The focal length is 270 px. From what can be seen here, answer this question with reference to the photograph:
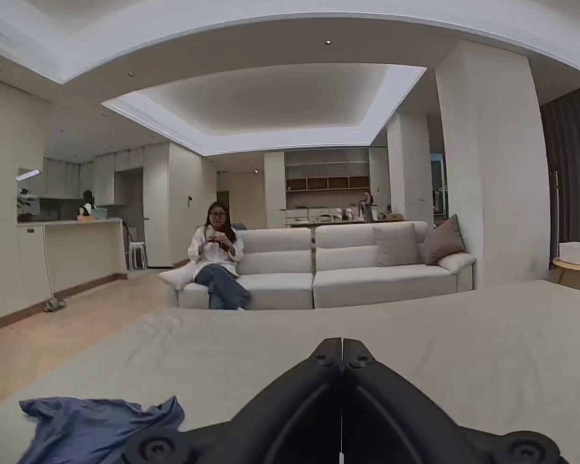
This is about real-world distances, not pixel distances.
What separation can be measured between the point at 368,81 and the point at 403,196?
177.9 centimetres

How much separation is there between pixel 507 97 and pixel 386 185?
13.517 feet

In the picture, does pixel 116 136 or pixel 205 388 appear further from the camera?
pixel 116 136

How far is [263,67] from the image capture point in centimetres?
291.7

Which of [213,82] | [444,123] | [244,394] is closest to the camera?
[244,394]

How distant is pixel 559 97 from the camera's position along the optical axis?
201.6 centimetres

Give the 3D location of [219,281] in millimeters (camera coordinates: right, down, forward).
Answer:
(-558, 384, 2063)

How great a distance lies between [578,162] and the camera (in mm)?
1920

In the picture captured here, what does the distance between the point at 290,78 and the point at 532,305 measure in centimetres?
355.6

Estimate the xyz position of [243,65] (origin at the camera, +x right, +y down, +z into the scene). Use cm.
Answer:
(-52.0, -160.6, 231.3)

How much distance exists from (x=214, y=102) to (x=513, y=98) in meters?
3.955

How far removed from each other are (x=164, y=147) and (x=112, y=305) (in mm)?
3169

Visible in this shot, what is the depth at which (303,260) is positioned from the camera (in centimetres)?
261.6

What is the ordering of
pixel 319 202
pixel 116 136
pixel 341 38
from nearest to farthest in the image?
pixel 341 38, pixel 116 136, pixel 319 202

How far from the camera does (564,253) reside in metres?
1.325

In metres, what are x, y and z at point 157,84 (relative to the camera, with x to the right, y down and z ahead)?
(-1.514, -1.549, 2.463)

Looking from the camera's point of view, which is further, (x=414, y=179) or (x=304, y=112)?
(x=304, y=112)

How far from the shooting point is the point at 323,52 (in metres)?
2.120

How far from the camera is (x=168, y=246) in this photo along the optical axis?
15.779ft

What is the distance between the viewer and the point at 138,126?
365.9cm

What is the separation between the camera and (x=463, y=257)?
1.871m

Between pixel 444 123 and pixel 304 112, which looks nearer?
pixel 444 123

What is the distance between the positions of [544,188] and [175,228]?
5633 mm
